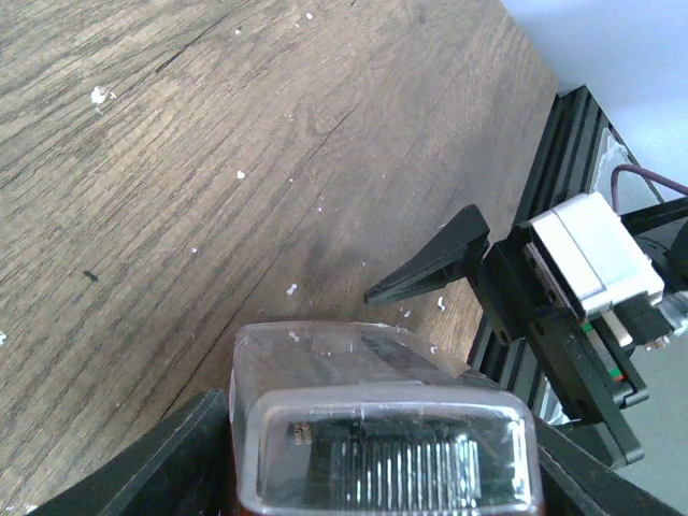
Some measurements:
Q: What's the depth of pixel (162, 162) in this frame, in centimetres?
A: roughly 24 cm
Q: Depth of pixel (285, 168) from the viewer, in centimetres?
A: roughly 28 cm
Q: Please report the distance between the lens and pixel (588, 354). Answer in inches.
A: roughly 8 in
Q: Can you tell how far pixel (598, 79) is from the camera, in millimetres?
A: roughly 579 mm
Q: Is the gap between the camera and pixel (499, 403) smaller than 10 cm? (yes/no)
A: yes
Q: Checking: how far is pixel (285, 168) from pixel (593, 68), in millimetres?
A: roughly 516 mm
